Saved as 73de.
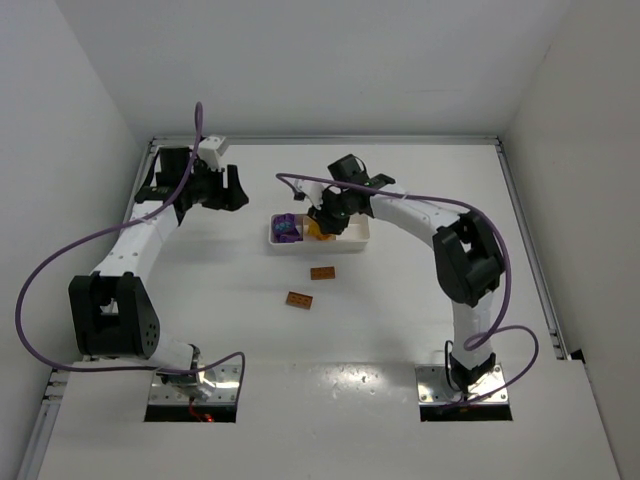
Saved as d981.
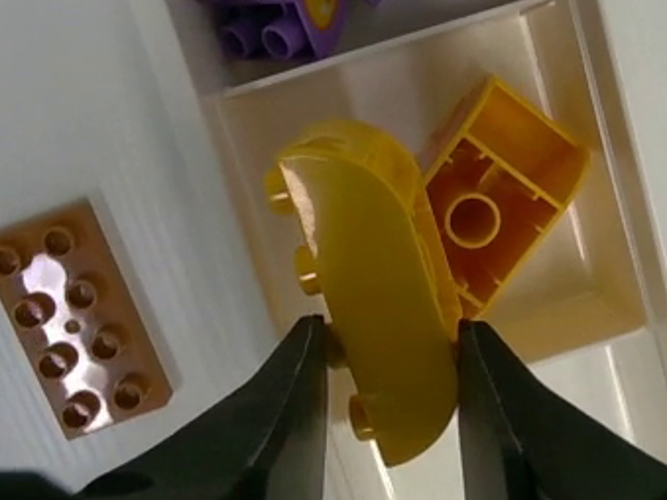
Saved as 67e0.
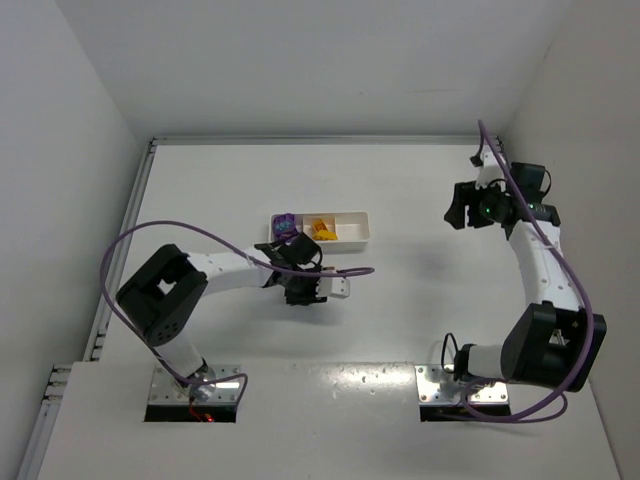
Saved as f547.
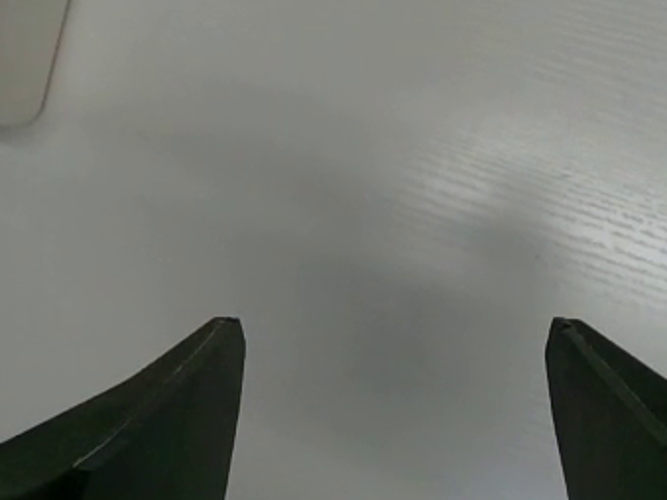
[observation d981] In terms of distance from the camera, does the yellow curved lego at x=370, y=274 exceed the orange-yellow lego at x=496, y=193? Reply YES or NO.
NO
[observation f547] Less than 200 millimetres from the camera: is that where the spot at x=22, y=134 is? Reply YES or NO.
NO
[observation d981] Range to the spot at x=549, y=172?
Close to 188 millimetres.
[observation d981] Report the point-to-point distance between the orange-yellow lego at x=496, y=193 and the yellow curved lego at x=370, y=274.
Close to 61 millimetres.
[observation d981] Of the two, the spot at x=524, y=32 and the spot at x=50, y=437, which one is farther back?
The spot at x=50, y=437 is further.
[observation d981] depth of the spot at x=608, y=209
The camera is 193 millimetres from the spot at x=608, y=209.
